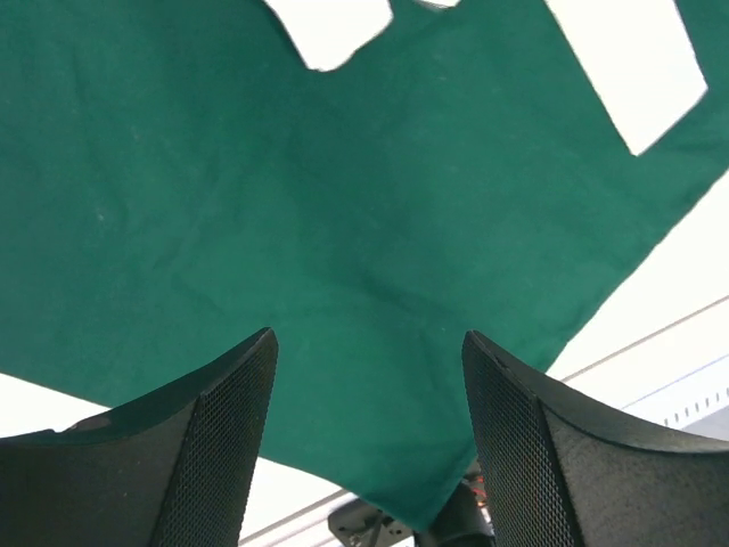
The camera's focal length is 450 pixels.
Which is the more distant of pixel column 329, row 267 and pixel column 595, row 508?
Pixel column 329, row 267.
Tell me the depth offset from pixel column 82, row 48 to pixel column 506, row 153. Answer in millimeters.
66 mm.
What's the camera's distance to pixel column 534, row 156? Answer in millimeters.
286 mm.
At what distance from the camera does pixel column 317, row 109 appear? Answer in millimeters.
249 mm.
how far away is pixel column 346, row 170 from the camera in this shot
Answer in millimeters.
268 mm.
